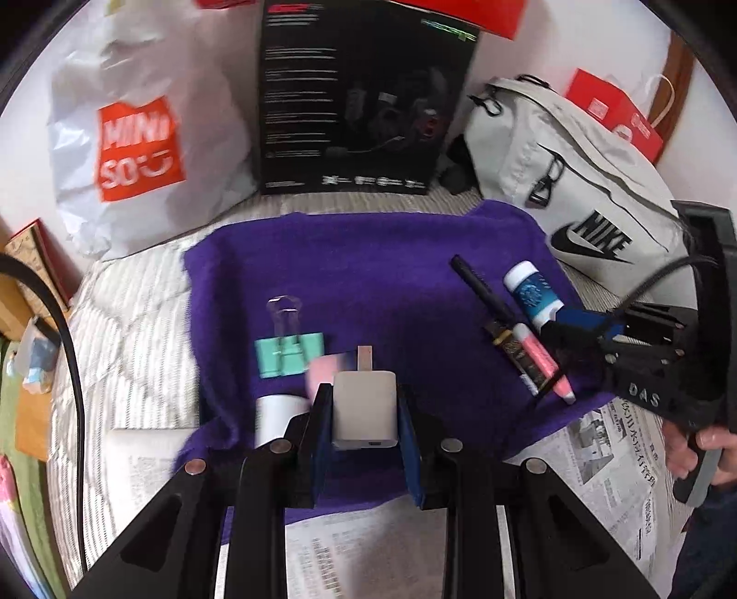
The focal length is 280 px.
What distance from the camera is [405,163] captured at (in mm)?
290

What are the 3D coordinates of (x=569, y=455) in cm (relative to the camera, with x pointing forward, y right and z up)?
(17.5, 17.6, -11.6)

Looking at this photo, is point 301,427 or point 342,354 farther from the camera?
point 342,354

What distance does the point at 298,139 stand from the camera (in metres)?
0.241

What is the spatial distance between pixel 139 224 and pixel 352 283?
8.40 inches

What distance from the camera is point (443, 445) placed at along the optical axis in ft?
0.246

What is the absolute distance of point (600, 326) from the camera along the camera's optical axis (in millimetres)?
152

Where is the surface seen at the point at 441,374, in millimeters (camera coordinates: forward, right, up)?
(199, 56, -39)

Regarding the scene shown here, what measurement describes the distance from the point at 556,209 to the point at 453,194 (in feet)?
0.484

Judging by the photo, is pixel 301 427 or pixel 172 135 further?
pixel 172 135

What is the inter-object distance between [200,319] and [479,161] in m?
0.363

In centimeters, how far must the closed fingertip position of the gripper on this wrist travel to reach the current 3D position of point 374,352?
7.2

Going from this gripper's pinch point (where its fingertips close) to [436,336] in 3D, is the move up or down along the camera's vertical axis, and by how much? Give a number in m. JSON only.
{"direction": "up", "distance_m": 0.022}

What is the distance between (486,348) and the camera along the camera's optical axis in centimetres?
21.6

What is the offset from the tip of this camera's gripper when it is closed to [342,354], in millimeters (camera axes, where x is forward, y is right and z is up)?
(44, -13, 14)

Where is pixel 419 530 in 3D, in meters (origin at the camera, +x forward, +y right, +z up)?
(0.142, 0.035, -0.134)

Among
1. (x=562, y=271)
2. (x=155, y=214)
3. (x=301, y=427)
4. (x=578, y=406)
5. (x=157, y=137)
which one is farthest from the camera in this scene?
(x=562, y=271)

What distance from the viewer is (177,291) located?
0.693 ft

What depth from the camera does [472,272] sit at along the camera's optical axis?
0.805 ft

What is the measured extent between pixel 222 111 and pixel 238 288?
0.517 ft

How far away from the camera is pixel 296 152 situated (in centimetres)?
25.4

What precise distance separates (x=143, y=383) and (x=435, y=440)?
8.26 inches

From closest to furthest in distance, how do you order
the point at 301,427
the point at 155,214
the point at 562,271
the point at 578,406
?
the point at 301,427
the point at 578,406
the point at 155,214
the point at 562,271

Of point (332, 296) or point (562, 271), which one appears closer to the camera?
point (332, 296)

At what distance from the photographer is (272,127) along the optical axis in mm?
221

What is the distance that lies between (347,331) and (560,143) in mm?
309

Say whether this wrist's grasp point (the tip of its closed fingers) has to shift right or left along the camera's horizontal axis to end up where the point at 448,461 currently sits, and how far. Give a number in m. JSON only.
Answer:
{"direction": "right", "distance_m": 0.024}
